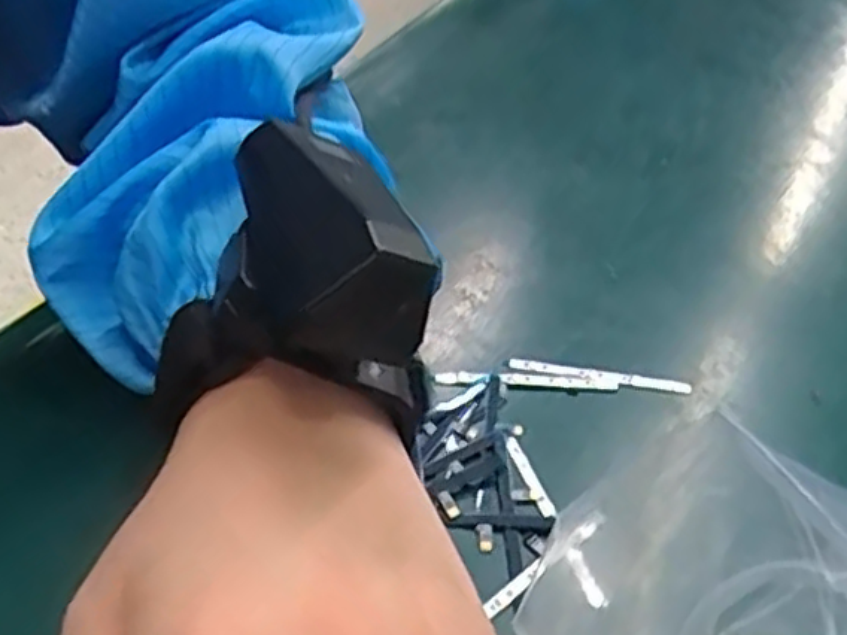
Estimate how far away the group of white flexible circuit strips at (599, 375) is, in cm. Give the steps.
Endpoints: (507, 362), (692, 389)
Physical size ≈ 6.2 cm
Apparent size = √((692 - 507)² + (389 - 362)²) = 187 px
Focal length ≈ 900 px
Distance = focal length · physical size / apparent size = 900 · 6.2 / 187 = 29.8 cm
